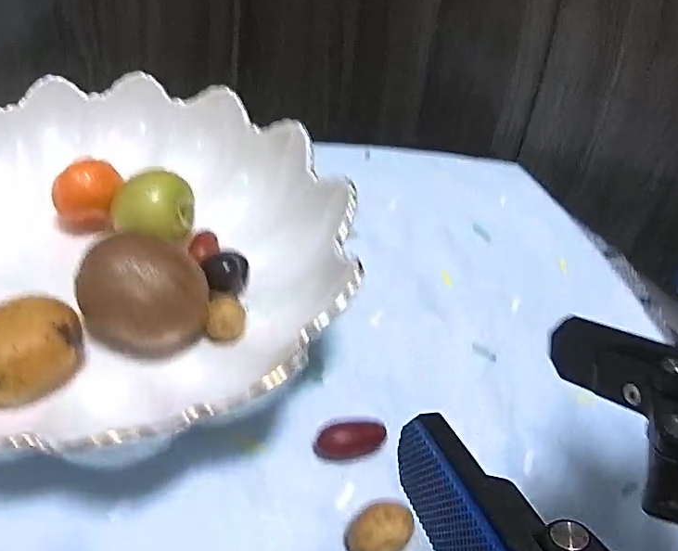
Measured from the camera, the closer of point [17, 98] and point [277, 17] is point [17, 98].
Subtracting the depth of point [594, 103] from that of point [311, 22] gives 15 centimeters.
The distance from the camera to point [246, 449] is 25 centimeters.
A string stretched from point [621, 92] to point [246, 449] would measure 41 centimeters.
The camera sees point [621, 92] at a depth of 43 centimeters.
Measured point to point, point [17, 98] and point [277, 17] are 31 centimeters apart.
